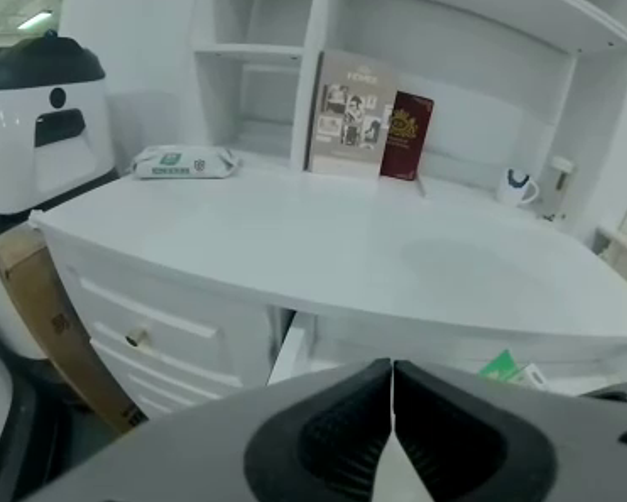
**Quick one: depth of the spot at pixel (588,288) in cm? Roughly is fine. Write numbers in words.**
twenty-four centimetres

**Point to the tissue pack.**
(181,161)

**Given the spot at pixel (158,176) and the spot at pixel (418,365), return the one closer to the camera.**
the spot at pixel (418,365)

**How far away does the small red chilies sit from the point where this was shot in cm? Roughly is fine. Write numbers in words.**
not visible

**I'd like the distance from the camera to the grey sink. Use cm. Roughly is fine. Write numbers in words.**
can't see any grey sink

